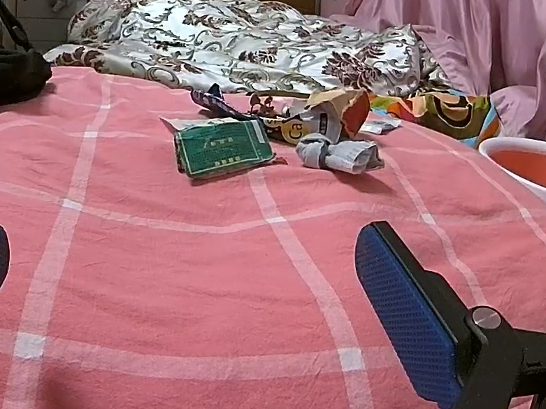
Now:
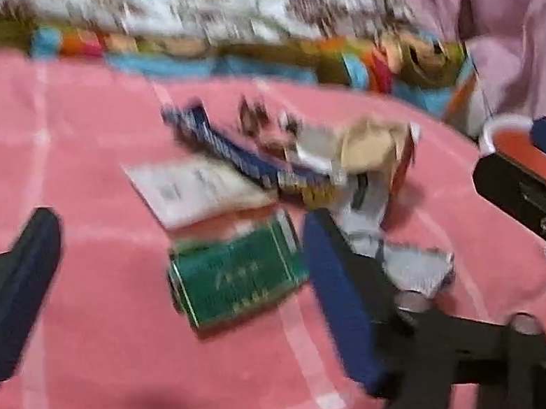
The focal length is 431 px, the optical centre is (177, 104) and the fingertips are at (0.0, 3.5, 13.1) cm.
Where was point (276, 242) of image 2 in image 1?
[249, 133]
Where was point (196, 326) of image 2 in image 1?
[189, 173]
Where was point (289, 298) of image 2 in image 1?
[256, 171]
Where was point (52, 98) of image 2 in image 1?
[116, 90]
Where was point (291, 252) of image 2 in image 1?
[260, 143]
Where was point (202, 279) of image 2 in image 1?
[196, 141]
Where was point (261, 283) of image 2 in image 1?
[235, 152]
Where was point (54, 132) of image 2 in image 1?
[115, 104]
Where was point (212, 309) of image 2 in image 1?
[201, 163]
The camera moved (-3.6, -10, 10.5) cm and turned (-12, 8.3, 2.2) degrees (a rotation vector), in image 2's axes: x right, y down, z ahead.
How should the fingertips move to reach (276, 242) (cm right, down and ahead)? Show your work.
Match in image 1: (249, 133)
Lens distortion: small
Corrected for the turn = (249, 133) rotated by (12, -8.3, -2.2) degrees = (185, 41)
Parallax in y = 41 - 242 = -201 px
Pixels from centre = 41 - 104 = -63 px
Depth = (focal length * move down - pixels from centre * move ahead) / parallax = (431 * (-10) - (-63) * 10.5) / (-201) = (-4310 - (-661.5)) / (-201) = -3648.5 / (-201) = 18.2 cm
Right of the camera: about 4.4 cm
Down from the camera: about 6.2 cm
From the fingertips = (right, down, depth) - fingertips = (4.4, 6.2, 18.2) - (0.0, 3.5, 13.1) = (4.4, 2.7, 5.1) cm
Between the fingers? no
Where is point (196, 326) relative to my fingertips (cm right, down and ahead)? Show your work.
Match in image 1: (189, 173)
Lens distortion: too large to triangulate
Estimated depth: about 15.3 cm
Right of the camera: about 0.7 cm
Down from the camera: about 8.7 cm
From the fingertips = (right, down, depth) - fingertips = (0.7, 8.7, 15.3) - (0.0, 3.5, 13.1) = (0.7, 5.2, 2.2) cm
Between the fingers? no
